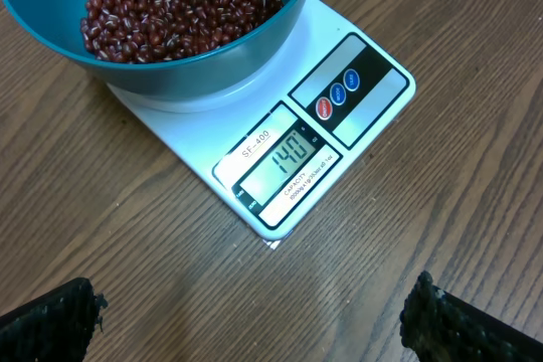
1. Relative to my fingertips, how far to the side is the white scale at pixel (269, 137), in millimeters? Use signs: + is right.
9
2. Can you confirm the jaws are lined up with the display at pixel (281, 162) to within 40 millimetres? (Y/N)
Y
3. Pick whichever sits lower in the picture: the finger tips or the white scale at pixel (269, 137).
the finger tips
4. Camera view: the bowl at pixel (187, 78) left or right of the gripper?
left
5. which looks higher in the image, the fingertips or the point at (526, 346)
the fingertips
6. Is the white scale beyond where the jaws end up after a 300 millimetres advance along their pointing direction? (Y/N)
N
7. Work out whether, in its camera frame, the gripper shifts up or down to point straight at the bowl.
up
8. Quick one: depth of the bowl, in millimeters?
156
